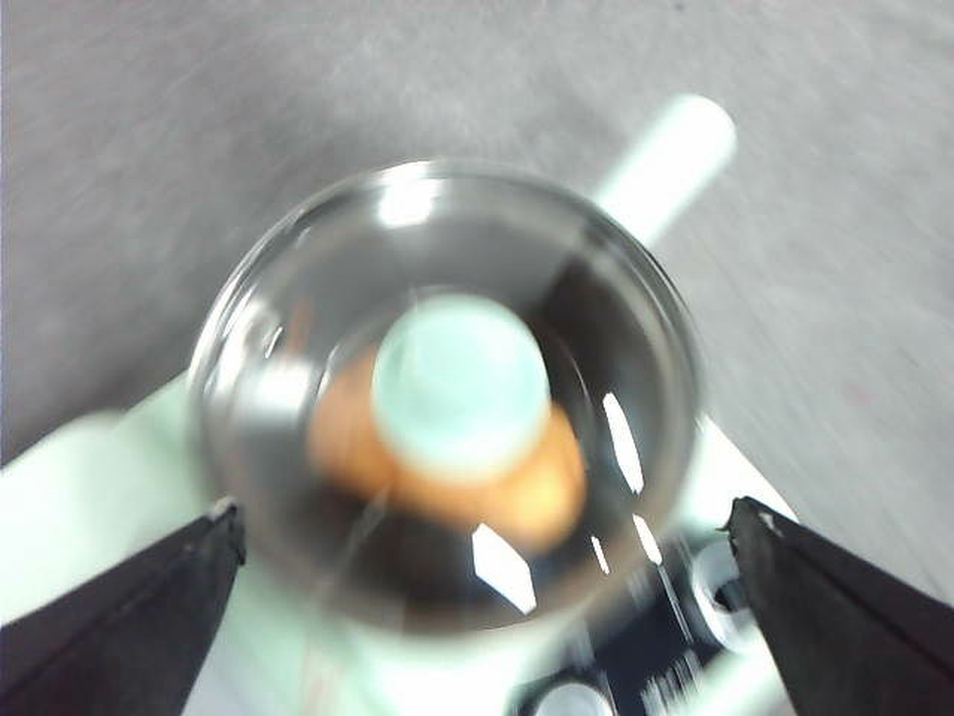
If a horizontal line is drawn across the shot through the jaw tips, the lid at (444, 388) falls above it.
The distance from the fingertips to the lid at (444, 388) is 5 cm.
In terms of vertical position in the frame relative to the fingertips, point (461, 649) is further down.
